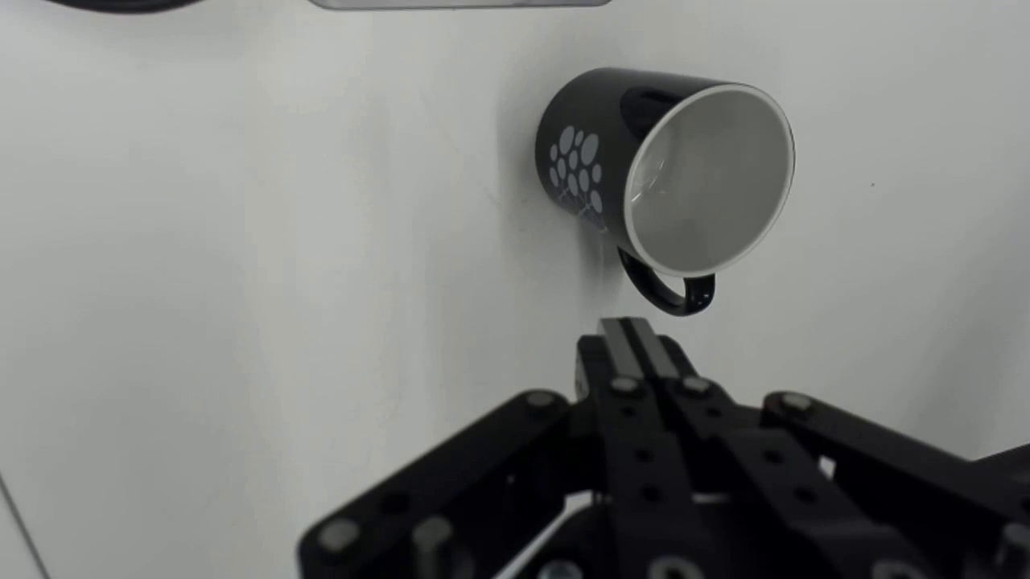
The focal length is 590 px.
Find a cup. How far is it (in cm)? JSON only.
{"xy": [663, 153], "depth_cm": 32.7}
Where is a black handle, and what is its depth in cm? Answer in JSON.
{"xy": [677, 304], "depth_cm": 30.4}
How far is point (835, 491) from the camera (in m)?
0.091
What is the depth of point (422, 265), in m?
0.323
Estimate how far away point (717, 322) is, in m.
0.408
